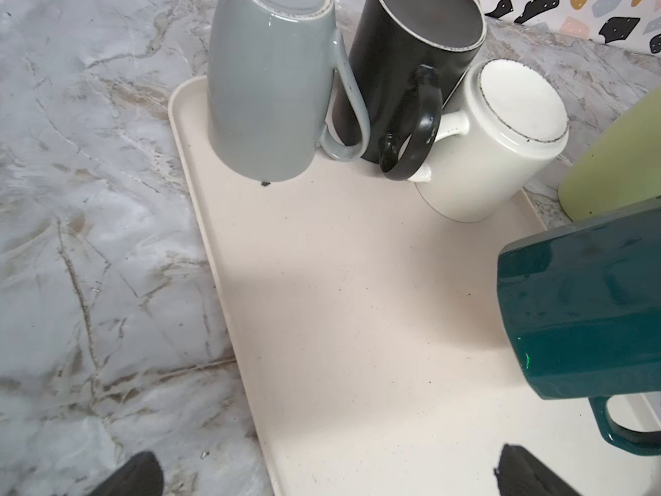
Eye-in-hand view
- Numbering them 1 and 2 from the right in this photo, which gets number 1, the upright pale green mug at (658, 145) or the upside-down white ceramic mug at (493, 135)?
= the upright pale green mug
- Copying the photo's arrangement of the upside-down white ceramic mug at (493, 135) and the upright pale green mug at (658, 145) onto a shelf, which side would the upside-down white ceramic mug at (493, 135) occupy, right or left?
= left
